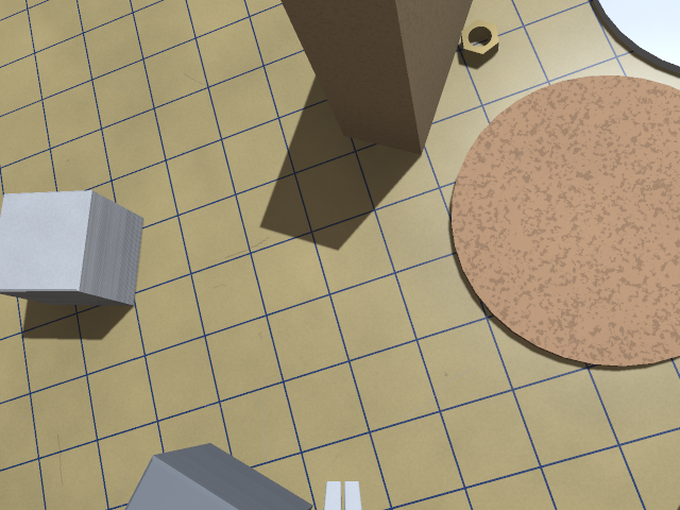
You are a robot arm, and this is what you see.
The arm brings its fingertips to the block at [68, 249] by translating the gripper nine centimetres left, two centimetres up and nine centimetres forward.
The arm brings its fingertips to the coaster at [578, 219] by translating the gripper eight centimetres right, three centimetres up and nine centimetres forward.
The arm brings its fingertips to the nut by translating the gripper five centimetres right, eight centimetres up and fifteen centimetres forward.
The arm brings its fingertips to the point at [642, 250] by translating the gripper ten centimetres right, two centimetres up and eight centimetres forward.
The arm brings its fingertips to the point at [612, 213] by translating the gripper nine centimetres right, three centimetres up and nine centimetres forward.
